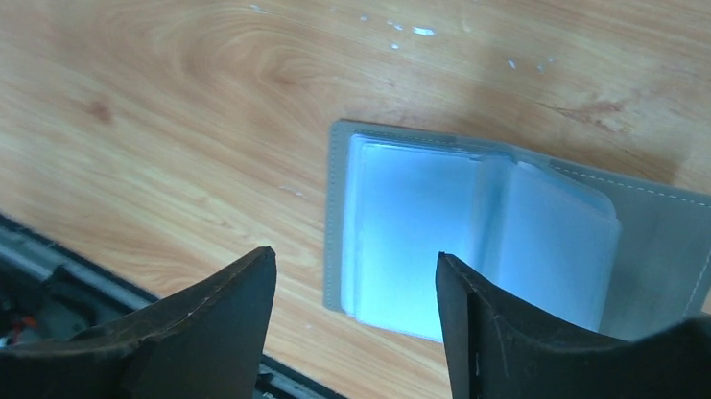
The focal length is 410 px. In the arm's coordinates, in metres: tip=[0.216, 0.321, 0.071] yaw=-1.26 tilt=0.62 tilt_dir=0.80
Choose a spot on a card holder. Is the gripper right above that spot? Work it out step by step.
Card holder: pixel (602, 244)
Going straight down, the gripper lands at: (389, 217)
Gap right in the image ≈ 0.085 m
Gap up in the image ≈ 0.001 m
Image right, in the arm's axes = (cos(yaw), sin(yaw)) = (cos(-1.26), sin(-1.26)) = (0.306, -0.952)
Image up, in the arm's axes = (-sin(yaw), cos(yaw)) = (0.952, 0.306)
Move = gap right × image right + gap up × image up = 0.085 × (0.306, -0.952) + 0.001 × (0.952, 0.306) = (0.027, -0.081) m
New position = tip + move = (0.216, 0.321) + (0.027, -0.081) = (0.243, 0.240) m
Length of the move = √(0.027² + (-0.081)²) = 0.085 m
Lined up (within 0.02 m)? 0.085 ≥ 0.02, so no
